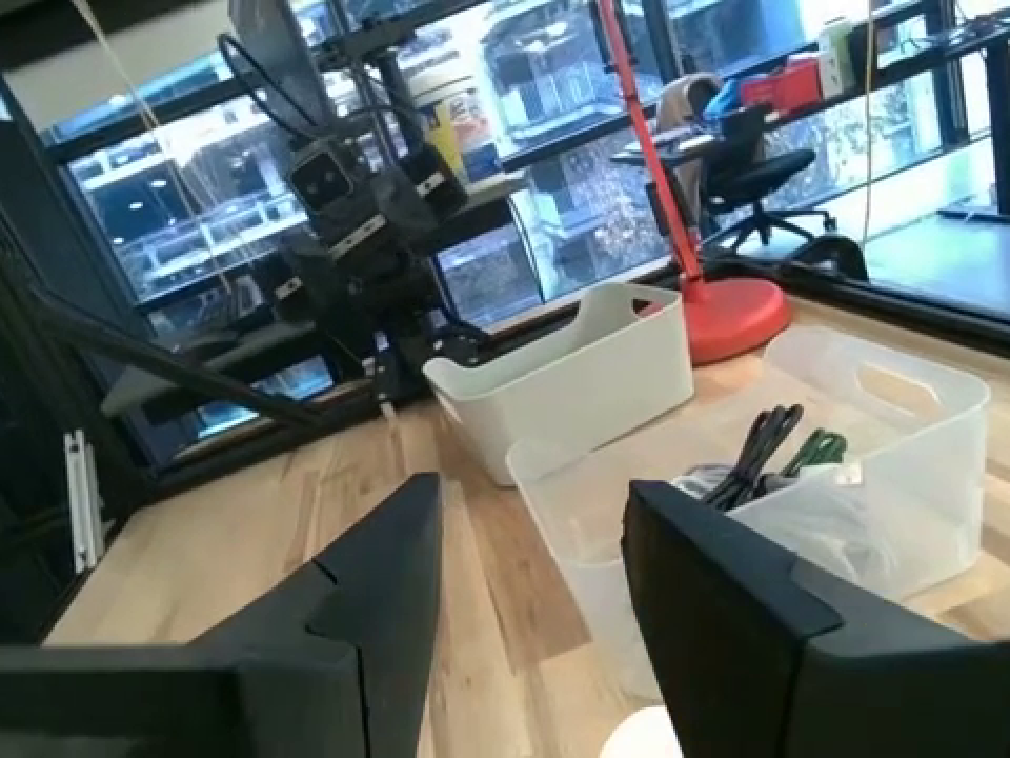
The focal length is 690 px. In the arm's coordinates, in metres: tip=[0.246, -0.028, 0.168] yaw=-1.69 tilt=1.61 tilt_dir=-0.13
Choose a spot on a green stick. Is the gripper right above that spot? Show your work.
Green stick: at (819, 447)
Where the gripper would land: below the image
Error right in the image ≈ 0.132 m
Error up in the image ≈ 0.246 m
Image right, in the arm's axes = (cos(yaw), sin(yaw)) = (cos(-1.69), sin(-1.69)) = (-0.119, -0.993)
Image up, in the arm's axes = (-sin(yaw), cos(yaw)) = (0.993, -0.119)
Move = error right · image right + error up · image up = 0.132 · (-0.119, -0.993) + 0.246 · (0.993, -0.119) = (0.229, -0.160) m
New position = tip + move = (0.246, -0.028) + (0.229, -0.160) = (0.475, -0.188) m
Distance to move = √(0.229² + (-0.160)²) = 0.279 m
Lined up (within 0.02 m)? 0.279 ≥ 0.02, so no
